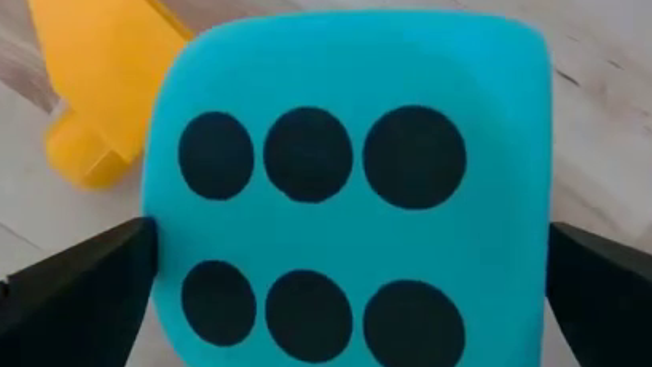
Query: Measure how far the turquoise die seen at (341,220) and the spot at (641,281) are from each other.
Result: The distance is about 4.8cm.
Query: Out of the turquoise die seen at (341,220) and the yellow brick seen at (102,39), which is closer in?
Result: It's the turquoise die.
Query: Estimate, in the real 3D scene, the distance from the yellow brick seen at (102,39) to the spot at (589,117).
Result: About 15.8cm, straight-line.
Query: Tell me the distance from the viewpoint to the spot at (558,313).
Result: About 10.4cm from the camera.
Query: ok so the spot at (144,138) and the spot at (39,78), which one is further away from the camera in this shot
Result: Probably the spot at (39,78).
